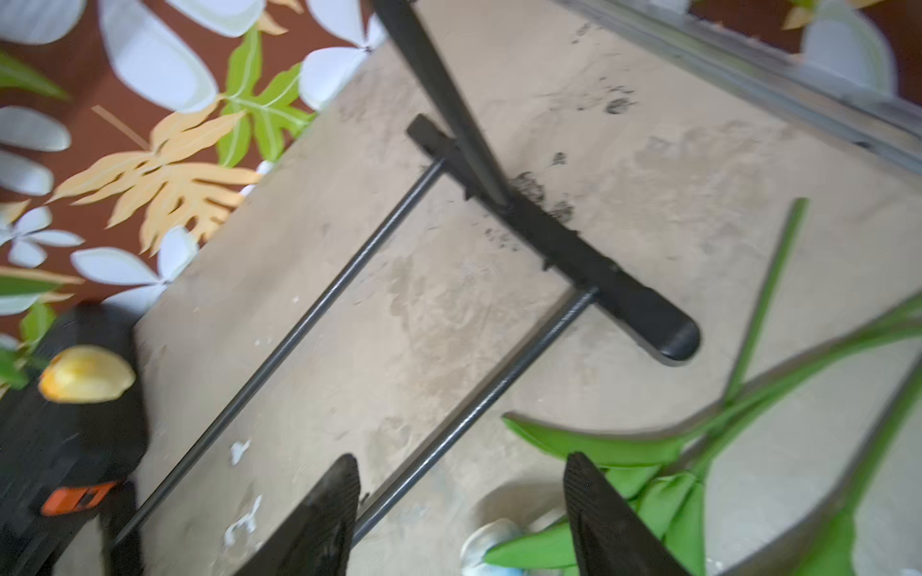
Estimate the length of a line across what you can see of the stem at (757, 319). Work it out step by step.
Physical size ~ 12.8 cm
Endpoints: (727, 404), (802, 198)
Size in pixels = sqrt((802 - 727)**2 + (404 - 198)**2) = 219 px
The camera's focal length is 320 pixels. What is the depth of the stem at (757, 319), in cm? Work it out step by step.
Distance = focal length * physical size / size in pixels = 320 * 12.8 / 219 = 18.7 cm
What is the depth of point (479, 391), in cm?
25.6
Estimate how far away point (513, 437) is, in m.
0.235
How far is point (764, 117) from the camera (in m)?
0.221
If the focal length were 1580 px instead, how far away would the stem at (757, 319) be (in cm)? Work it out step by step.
Distance = focal length * physical size / size in pixels = 1580 * 12.8 / 219 = 92.3 cm
